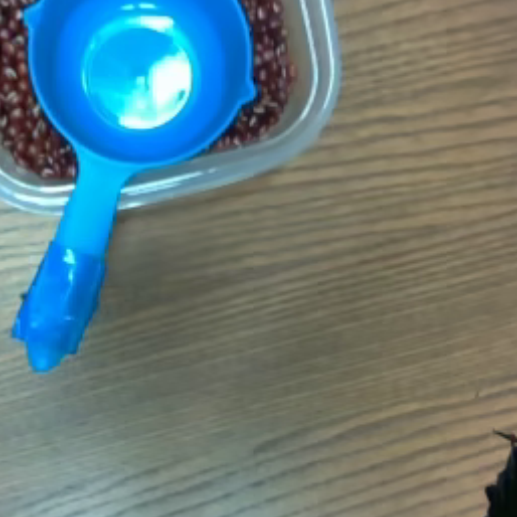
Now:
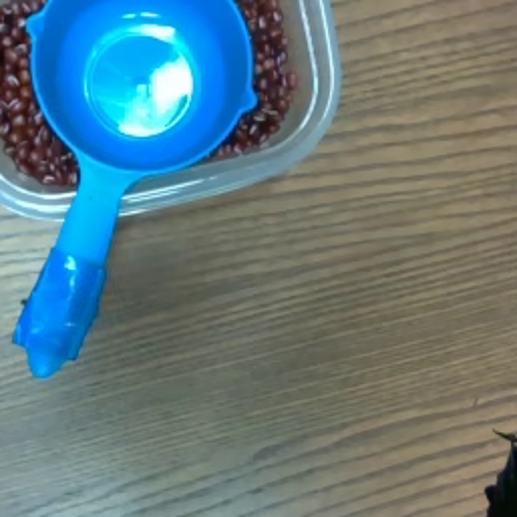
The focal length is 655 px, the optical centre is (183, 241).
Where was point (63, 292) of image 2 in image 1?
[62, 286]
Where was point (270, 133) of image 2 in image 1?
[270, 125]
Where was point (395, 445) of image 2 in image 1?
[396, 438]
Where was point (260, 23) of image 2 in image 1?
[259, 14]
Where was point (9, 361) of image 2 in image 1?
[8, 355]
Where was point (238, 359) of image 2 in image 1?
[238, 352]
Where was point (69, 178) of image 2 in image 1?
[67, 171]
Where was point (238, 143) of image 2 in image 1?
[237, 135]
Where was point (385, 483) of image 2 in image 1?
[386, 476]
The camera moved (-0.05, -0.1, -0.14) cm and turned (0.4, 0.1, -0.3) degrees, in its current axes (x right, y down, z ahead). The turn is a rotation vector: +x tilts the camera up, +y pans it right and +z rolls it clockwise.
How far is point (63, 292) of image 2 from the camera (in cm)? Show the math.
Same point in image 1: (62, 286)
Lens distortion: small
Corrected for the turn = (62, 286) rotated by (-0.4, -0.1, 0.3) degrees = (61, 290)
Disparity in x = 61 − 63 = -2 px, too small to triangulate
Depth by eye ≈ 25.5 cm
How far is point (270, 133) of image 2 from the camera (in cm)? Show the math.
Same point in image 1: (270, 125)
Lens distortion: small
Corrected for the turn = (270, 125) rotated by (-0.4, -0.1, 0.3) degrees = (269, 130)
Disparity in y = 130 − 133 = -3 px, too small to triangulate
Depth by eye ≈ 27.4 cm
